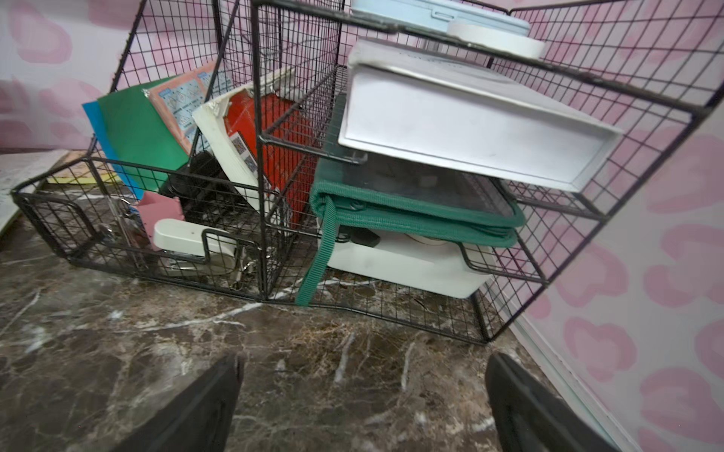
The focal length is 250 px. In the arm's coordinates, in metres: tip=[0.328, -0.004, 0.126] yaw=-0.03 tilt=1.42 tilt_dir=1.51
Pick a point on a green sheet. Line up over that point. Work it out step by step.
Green sheet: pixel (144, 143)
Spot straight below the gripper: below the image
Error right in the image ≈ -0.233 m
Error up in the image ≈ 0.224 m
Image right, in the arm's axes = (cos(yaw), sin(yaw)) = (cos(-0.03), sin(-0.03)) = (1.000, -0.030)
Image up, in the arm's axes = (-sin(yaw), cos(yaw)) = (0.030, 1.000)
Move = error right × image right + error up × image up = -0.233 × (1.000, -0.030) + 0.224 × (0.030, 1.000) = (-0.226, 0.231) m
Target = tip + move = (0.328, -0.004) + (-0.226, 0.231) = (0.102, 0.227) m
Length of the move = √((-0.226)² + 0.231²) = 0.323 m
Already lined up (within 0.02 m)? 0.323 ≥ 0.02, so no
